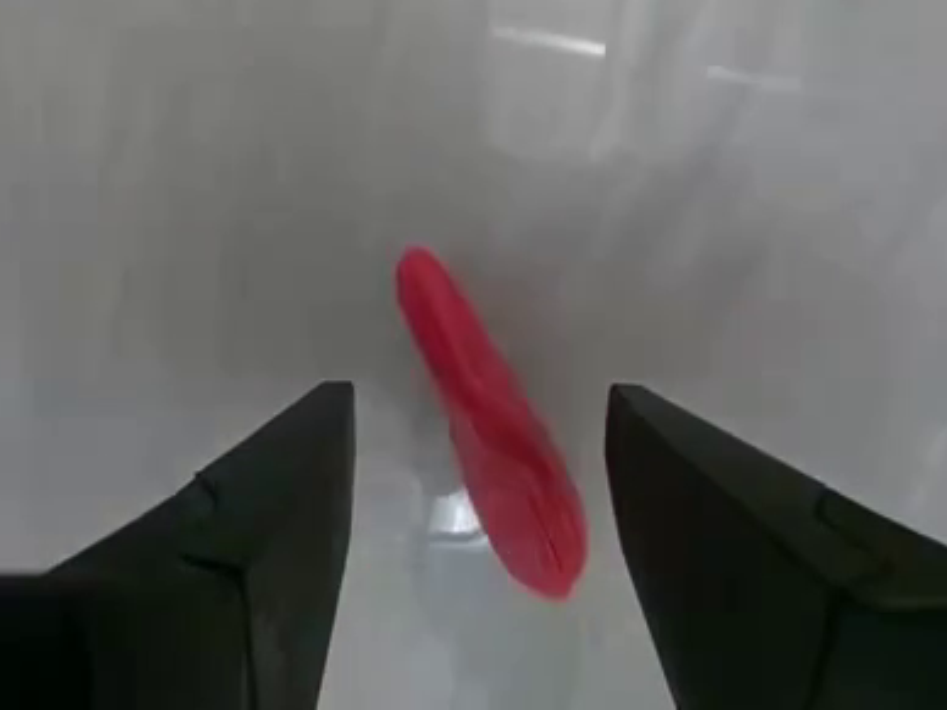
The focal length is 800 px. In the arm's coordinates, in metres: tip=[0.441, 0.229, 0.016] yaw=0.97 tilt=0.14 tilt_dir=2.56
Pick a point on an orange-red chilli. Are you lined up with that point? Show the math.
Orange-red chilli: at (489, 430)
Spot straight below the gripper: (489, 402)
Gap right in the image: about 0.001 m
Gap up in the image: about -0.004 m
Image right, in the arm's axes = (cos(yaw), sin(yaw)) = (cos(0.97), sin(0.97)) = (0.565, 0.825)
Image up, in the arm's axes = (-sin(yaw), cos(yaw)) = (-0.825, 0.565)
Move = gap right * image right + gap up * image up = 0.001 * (0.565, 0.825) + (-0.004) * (-0.825, 0.565) = (0.004, -0.001) m
New position = tip + move = (0.441, 0.229) + (0.004, -0.001) = (0.445, 0.228) m
Distance to move = sqrt(0.004^2 + (-0.001)^2) = 0.004 m
Lined up (within 0.02 m)? 0.004 < 0.02, so yes
